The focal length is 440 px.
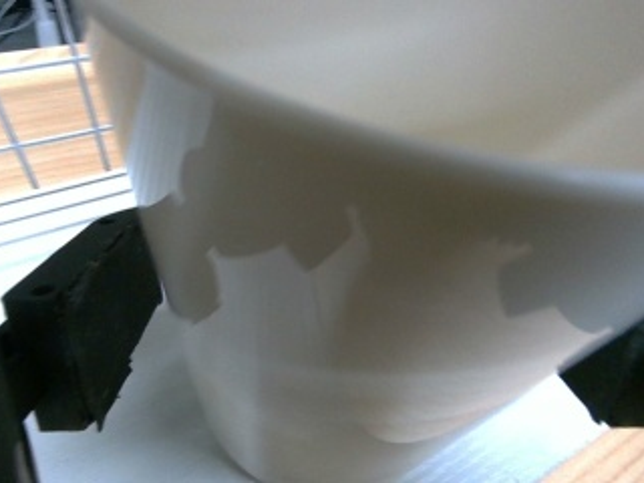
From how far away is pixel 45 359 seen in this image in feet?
0.209

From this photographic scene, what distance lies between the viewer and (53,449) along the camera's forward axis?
0.097 meters

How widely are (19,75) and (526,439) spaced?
0.272 metres

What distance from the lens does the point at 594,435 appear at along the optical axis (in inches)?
4.85

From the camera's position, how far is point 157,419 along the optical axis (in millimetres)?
105

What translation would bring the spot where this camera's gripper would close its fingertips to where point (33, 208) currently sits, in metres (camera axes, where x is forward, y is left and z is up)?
(0.032, 0.103, 0.013)

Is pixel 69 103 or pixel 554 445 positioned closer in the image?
pixel 554 445

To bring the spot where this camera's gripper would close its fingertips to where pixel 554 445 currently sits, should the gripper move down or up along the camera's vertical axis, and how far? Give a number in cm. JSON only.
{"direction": "down", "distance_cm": 5.1}

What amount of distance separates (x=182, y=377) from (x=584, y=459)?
0.114 m

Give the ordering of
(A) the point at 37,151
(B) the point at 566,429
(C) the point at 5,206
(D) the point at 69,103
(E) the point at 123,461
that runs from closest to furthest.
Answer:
(E) the point at 123,461, (B) the point at 566,429, (C) the point at 5,206, (A) the point at 37,151, (D) the point at 69,103

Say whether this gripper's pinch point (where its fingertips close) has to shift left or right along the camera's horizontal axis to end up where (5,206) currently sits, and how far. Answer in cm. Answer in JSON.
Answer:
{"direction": "left", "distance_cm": 11.2}

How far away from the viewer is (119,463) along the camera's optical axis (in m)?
0.097

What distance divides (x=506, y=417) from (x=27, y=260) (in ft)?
0.485

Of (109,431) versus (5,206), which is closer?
(109,431)

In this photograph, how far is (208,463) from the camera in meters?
0.100

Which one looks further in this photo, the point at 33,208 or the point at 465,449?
the point at 33,208

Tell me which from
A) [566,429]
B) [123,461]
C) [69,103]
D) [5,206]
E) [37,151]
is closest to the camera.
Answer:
[123,461]

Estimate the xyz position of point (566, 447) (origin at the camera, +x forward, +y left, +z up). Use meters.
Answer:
(0.117, -0.064, -0.054)

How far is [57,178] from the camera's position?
0.571 ft

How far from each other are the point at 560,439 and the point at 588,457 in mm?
17

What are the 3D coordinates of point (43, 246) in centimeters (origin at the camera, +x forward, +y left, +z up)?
(13.6, 9.0, -0.2)

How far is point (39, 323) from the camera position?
6.1cm

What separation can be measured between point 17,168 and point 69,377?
151 mm

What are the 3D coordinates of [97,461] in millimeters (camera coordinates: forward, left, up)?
(97, 52, -51)

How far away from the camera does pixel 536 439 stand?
0.381 ft

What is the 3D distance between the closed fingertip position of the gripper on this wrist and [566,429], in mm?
78

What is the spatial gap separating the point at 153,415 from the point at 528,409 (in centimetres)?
9.9
